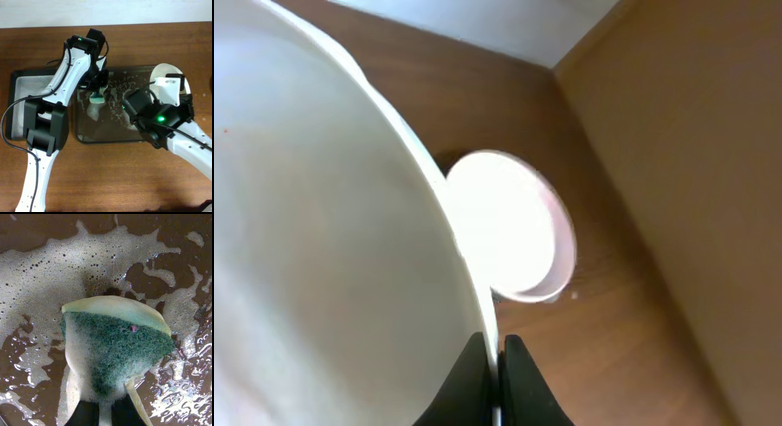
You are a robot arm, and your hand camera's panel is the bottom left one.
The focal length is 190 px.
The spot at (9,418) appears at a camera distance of 138 mm.
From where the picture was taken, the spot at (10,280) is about 96 mm away.
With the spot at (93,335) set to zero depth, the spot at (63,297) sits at 25 mm.
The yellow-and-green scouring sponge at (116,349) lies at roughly 80 mm from the camera.
